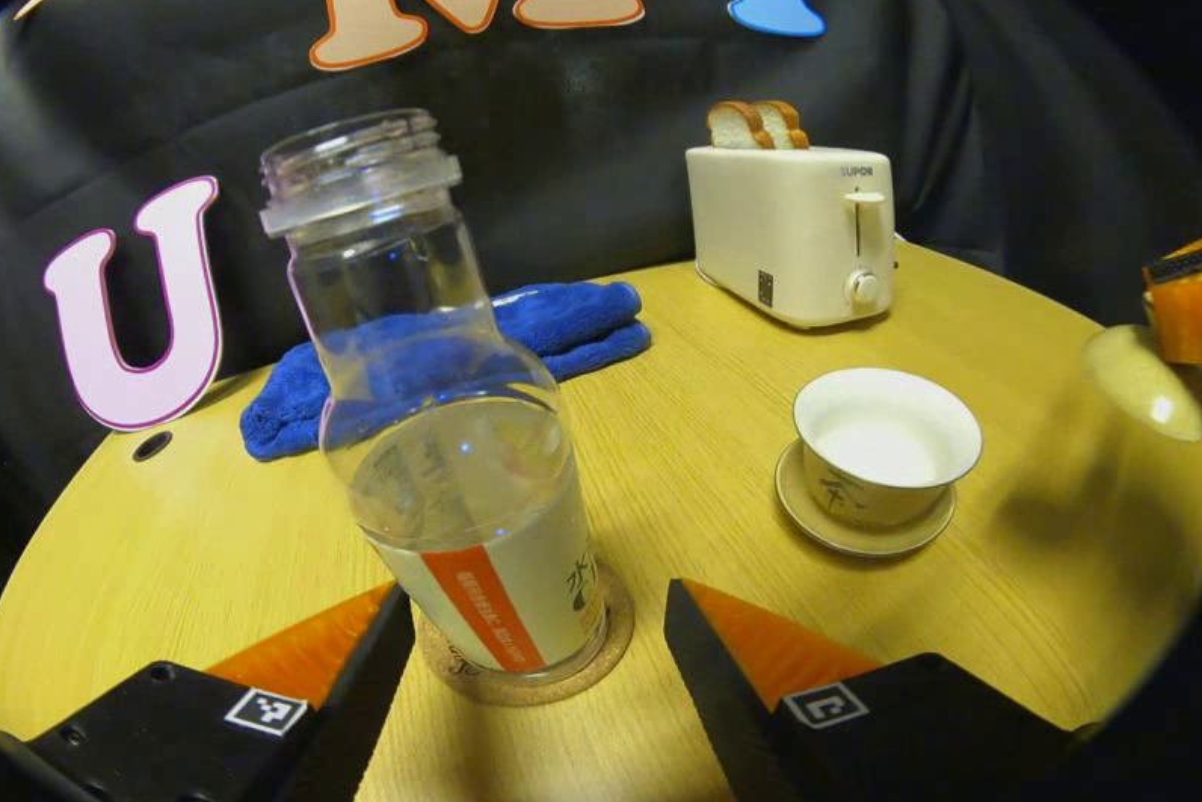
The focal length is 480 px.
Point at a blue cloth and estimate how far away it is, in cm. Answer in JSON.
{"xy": [574, 323], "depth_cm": 35.2}
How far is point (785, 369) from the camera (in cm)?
31.0
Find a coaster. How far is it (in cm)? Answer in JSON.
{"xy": [862, 542], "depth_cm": 16.0}
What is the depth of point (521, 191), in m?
0.478
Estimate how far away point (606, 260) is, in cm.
54.4
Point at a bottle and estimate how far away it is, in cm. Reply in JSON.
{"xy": [440, 437], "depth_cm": 8.9}
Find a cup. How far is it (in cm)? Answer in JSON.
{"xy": [890, 432], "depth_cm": 17.8}
